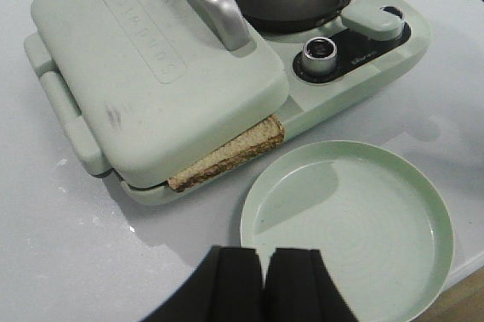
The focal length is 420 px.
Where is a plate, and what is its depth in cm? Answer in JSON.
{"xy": [348, 200], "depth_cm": 39.7}
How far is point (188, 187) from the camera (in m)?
0.35
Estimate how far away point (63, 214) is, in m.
0.41
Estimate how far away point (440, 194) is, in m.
0.37
